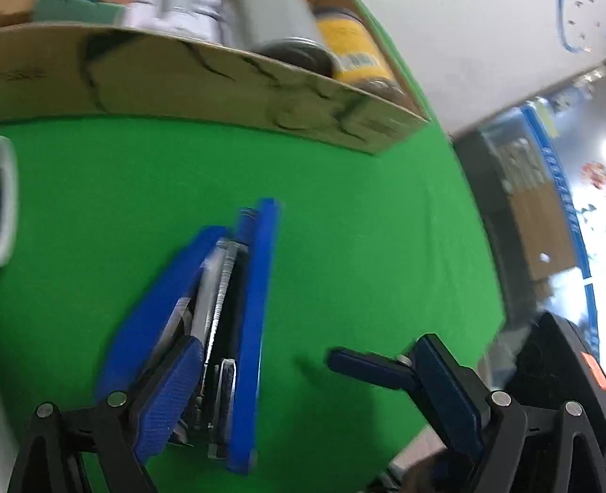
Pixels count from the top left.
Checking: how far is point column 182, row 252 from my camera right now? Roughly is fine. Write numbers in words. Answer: fourteen centimetres
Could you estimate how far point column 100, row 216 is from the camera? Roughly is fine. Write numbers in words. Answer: twelve centimetres
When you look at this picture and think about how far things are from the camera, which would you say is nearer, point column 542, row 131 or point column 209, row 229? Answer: point column 209, row 229
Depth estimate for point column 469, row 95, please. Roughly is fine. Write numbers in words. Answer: one hundred seventy-six centimetres
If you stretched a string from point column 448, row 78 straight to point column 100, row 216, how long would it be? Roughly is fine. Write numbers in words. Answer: two hundred ten centimetres
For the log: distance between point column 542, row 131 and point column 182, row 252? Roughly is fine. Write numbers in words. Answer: two hundred ninety-four centimetres
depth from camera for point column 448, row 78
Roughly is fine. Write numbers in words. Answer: one hundred fifty-four centimetres
